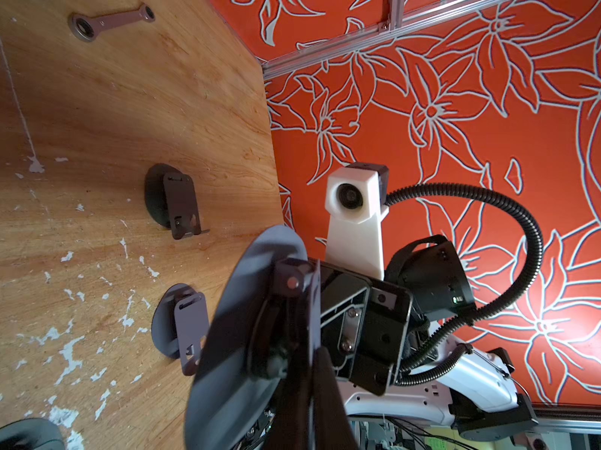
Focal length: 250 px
Is pixel (514, 318) at less than 10 inches from the camera? Return a boolean.
False

Depth of pixel (176, 359) from the viewer?
Approximately 13.1 inches

Range to pixel (329, 376)?
Approximately 3.1 inches

Would you say pixel (30, 81) or pixel (164, 108) is farther from the camera?
Pixel (164, 108)

How far away from the viewer does pixel (395, 82) sit?
Approximately 28.0 inches

Estimate how far from the lens pixel (597, 274) is.
Approximately 23.0 inches

